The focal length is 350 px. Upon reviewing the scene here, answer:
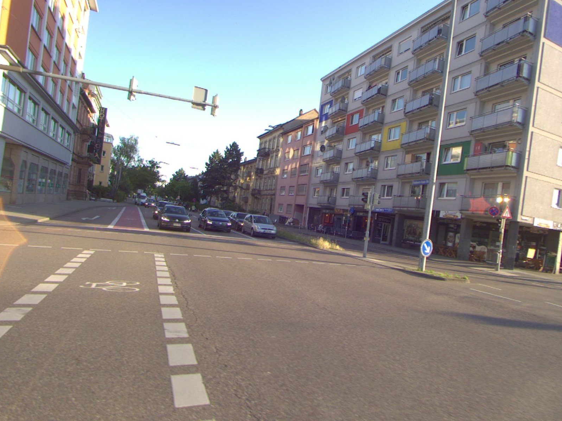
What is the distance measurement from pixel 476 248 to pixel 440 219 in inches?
169

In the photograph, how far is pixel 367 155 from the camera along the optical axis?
37058 mm

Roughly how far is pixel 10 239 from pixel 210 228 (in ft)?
44.7

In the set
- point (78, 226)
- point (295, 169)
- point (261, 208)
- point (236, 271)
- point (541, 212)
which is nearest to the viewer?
point (236, 271)

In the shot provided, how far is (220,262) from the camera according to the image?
9.98 metres

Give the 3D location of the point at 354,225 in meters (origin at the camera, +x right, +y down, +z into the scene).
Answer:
(8.36, 1.68, 38.86)

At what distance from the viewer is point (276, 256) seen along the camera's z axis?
43.9 ft

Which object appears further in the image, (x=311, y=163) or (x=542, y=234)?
(x=311, y=163)

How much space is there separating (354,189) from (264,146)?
35.7m

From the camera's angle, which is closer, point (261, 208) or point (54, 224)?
point (54, 224)

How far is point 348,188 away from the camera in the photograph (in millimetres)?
40255

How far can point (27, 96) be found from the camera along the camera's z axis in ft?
77.5

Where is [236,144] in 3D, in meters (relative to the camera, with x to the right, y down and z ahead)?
(-9.60, -13.82, 76.20)

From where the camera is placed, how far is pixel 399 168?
103ft

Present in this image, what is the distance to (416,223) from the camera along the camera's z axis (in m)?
37.6

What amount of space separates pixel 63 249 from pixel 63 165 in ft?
114

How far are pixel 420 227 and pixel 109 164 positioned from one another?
60680 mm

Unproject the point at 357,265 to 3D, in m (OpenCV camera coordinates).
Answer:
(3.06, 2.10, 13.58)

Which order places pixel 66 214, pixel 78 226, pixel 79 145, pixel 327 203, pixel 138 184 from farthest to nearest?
pixel 138 184, pixel 79 145, pixel 327 203, pixel 66 214, pixel 78 226

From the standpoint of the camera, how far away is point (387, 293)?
7.99 meters

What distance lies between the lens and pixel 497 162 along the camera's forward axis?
2237 centimetres

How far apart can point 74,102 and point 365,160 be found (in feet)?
113
